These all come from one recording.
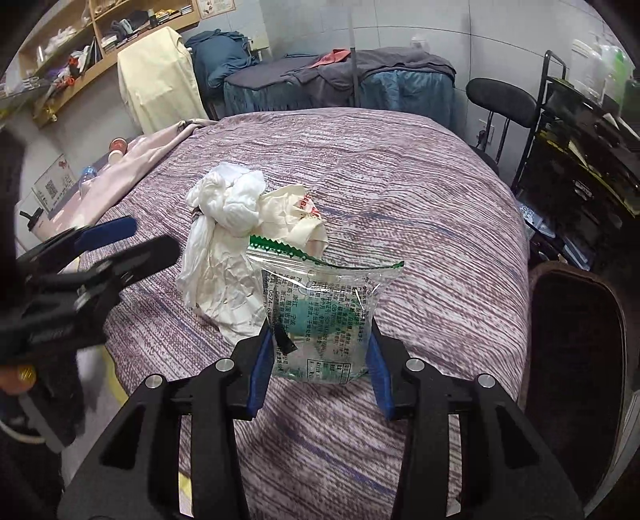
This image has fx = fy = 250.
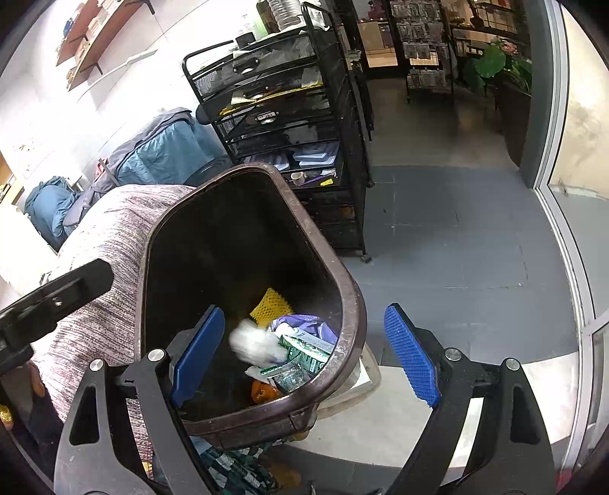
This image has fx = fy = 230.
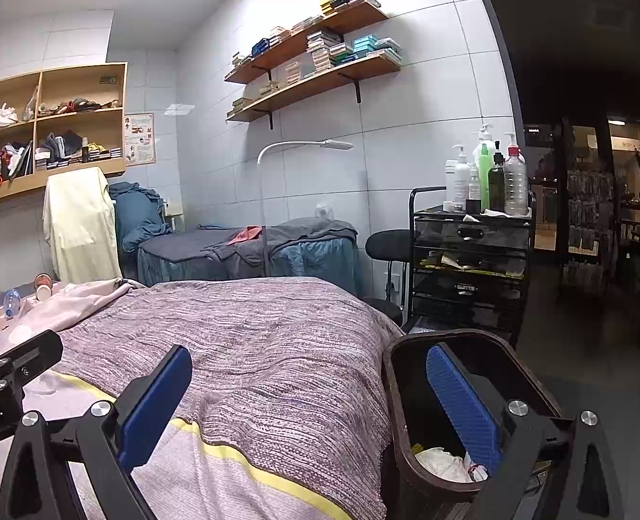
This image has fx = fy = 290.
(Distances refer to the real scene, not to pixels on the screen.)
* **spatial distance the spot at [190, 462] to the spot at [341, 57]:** 1486 mm
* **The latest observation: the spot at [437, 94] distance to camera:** 1046 mm
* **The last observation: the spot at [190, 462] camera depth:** 157 mm
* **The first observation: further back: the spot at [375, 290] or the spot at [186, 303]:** The spot at [186, 303]
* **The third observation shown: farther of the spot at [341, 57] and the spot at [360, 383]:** The spot at [341, 57]
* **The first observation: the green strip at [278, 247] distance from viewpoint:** 106 mm
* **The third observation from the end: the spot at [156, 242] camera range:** 108 mm
